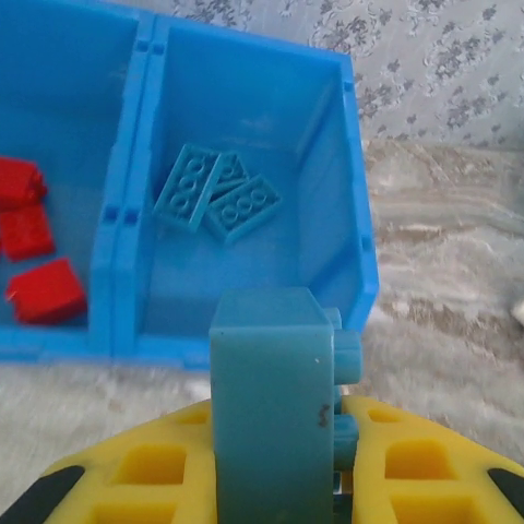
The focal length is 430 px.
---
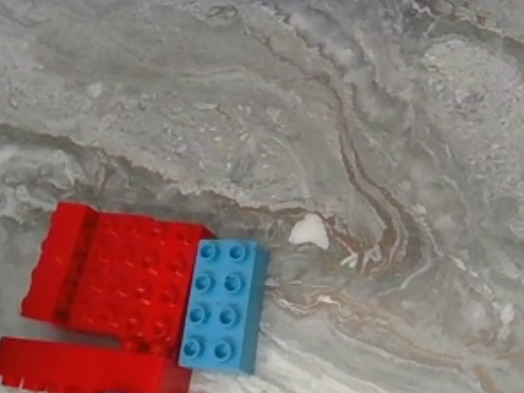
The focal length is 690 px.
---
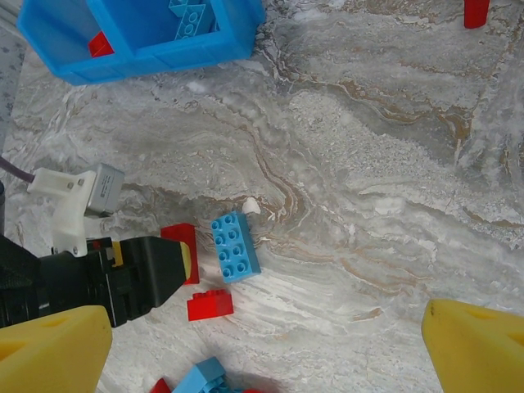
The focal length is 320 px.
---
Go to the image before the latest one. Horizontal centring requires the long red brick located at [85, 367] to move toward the right.
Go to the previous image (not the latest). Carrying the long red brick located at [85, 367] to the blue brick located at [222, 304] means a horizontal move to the right in the frame.
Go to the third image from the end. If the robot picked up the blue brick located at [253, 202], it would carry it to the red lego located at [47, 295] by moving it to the left in the frame.
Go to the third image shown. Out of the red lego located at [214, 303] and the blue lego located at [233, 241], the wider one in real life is the blue lego.
